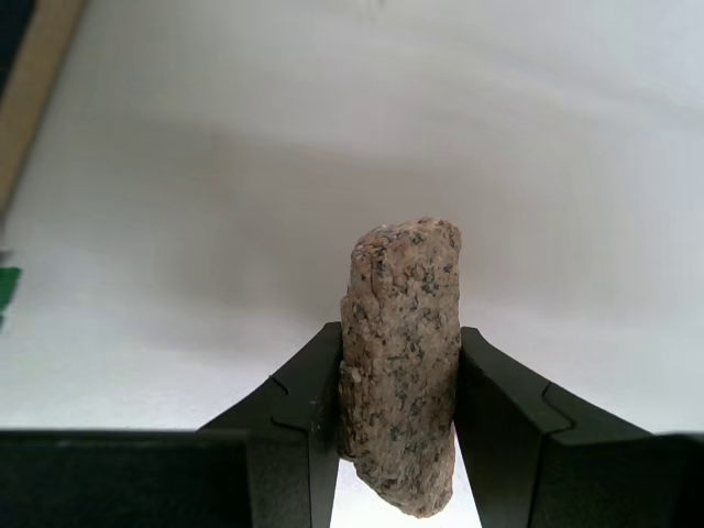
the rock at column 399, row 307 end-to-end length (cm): 5.9
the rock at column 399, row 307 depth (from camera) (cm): 8.2
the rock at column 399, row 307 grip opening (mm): 25
